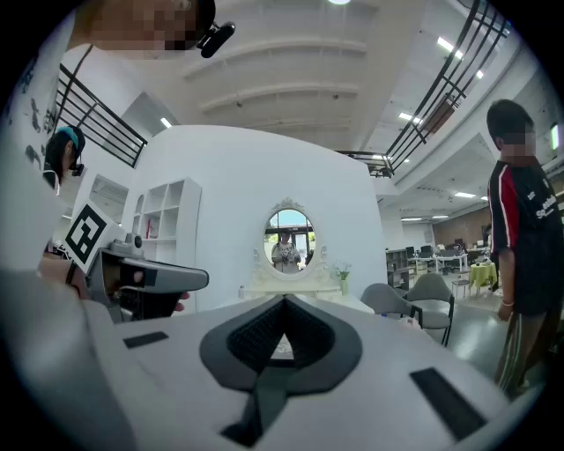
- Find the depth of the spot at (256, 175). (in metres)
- 1.300 m
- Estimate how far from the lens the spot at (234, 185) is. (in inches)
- 51.3 in
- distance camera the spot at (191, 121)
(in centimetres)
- 328.9 cm
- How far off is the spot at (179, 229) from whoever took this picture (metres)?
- 1.064 m
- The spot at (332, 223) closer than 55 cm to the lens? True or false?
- false
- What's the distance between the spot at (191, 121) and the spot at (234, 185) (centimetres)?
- 463.7 cm
